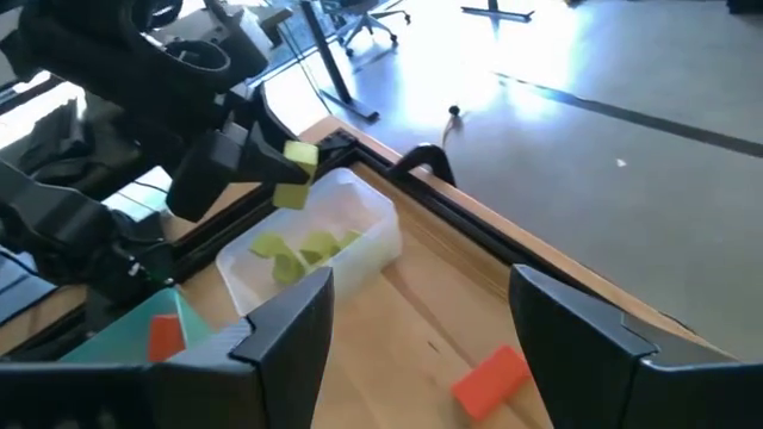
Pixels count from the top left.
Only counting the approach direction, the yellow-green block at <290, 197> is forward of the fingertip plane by 26.3 cm.
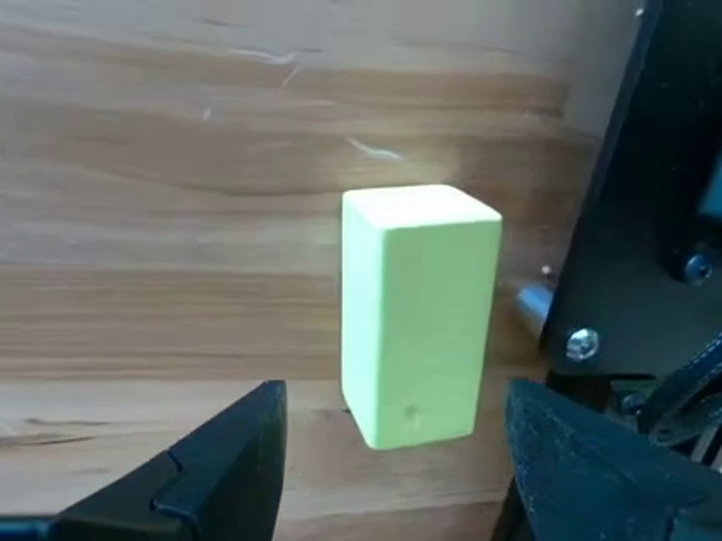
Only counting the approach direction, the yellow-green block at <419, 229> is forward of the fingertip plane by 2.2 cm.
